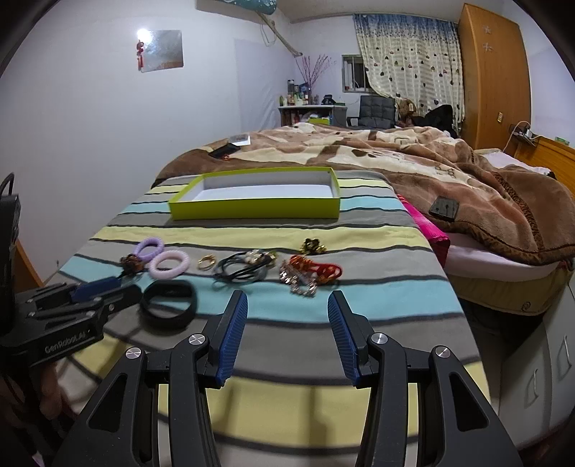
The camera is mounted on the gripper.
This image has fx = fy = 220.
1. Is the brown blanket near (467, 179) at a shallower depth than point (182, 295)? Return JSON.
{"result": false}
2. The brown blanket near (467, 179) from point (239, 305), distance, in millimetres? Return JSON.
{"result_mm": 968}
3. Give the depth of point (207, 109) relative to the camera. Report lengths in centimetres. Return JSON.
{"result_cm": 162.4}
